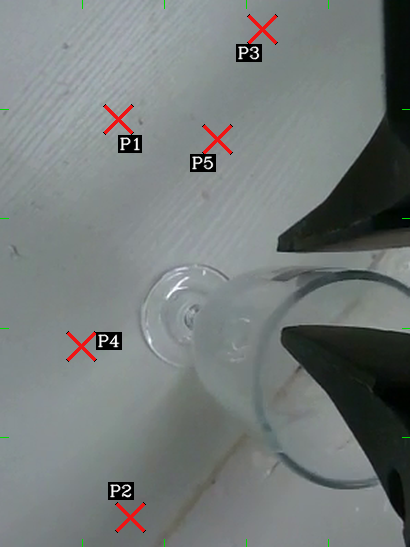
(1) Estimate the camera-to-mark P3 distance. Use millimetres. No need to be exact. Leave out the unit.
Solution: 350
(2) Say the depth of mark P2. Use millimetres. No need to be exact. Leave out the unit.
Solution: 328
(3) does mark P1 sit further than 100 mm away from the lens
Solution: yes
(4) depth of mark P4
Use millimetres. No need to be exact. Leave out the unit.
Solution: 324
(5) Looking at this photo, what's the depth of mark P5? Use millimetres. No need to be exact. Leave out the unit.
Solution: 342
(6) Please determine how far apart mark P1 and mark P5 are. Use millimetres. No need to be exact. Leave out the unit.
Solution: 62
